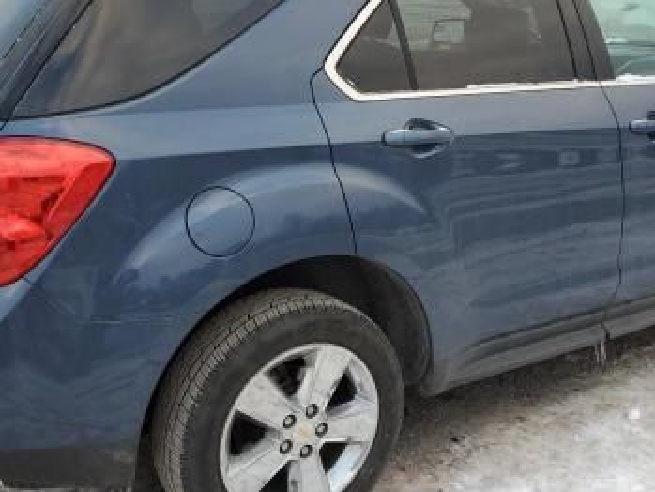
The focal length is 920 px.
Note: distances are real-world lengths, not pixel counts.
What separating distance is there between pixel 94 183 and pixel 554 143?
4.81 feet

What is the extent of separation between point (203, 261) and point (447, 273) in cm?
80

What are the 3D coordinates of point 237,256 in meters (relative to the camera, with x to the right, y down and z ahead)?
(-0.23, 0.03, 2.32)

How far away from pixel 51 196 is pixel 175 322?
1.40 ft

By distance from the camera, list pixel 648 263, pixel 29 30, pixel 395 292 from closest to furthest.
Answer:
1. pixel 29 30
2. pixel 395 292
3. pixel 648 263

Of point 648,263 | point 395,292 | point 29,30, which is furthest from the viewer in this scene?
point 648,263

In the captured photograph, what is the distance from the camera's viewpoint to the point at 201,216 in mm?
2277

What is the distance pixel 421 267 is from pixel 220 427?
0.73 m

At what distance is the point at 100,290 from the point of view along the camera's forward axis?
2195mm

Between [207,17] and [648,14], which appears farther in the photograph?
[648,14]

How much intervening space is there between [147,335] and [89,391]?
19cm

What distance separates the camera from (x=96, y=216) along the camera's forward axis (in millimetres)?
2166

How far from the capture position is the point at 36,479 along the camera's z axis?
2331 mm

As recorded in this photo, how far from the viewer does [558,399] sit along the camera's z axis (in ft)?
11.4

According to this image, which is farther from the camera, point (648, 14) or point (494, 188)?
point (648, 14)

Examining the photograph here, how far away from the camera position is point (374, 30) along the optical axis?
8.58 ft

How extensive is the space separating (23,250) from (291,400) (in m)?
0.83

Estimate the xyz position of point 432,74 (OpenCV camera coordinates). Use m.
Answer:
(0.31, -0.51, 2.71)

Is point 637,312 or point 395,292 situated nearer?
point 395,292

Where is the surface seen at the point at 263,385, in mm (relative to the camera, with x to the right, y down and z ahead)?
(-169, 371, 2463)

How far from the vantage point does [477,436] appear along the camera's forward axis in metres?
3.23

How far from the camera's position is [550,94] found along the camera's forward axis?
2921mm

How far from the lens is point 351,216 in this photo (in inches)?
97.7
